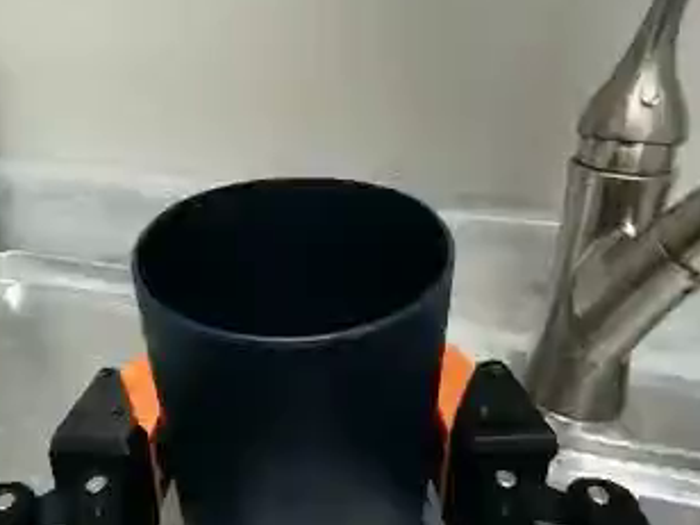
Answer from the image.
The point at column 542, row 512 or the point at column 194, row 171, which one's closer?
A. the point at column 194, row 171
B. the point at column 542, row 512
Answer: B. the point at column 542, row 512
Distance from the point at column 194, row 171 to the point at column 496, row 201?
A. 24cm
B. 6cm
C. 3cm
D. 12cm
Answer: A. 24cm
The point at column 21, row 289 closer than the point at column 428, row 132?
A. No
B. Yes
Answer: A. No
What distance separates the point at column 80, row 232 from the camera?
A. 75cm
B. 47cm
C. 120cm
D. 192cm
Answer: B. 47cm
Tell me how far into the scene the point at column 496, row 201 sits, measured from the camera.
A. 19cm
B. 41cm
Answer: B. 41cm
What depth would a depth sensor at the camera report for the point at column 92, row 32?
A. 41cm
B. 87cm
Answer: A. 41cm
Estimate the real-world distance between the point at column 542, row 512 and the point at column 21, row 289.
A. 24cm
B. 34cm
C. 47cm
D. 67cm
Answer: C. 47cm
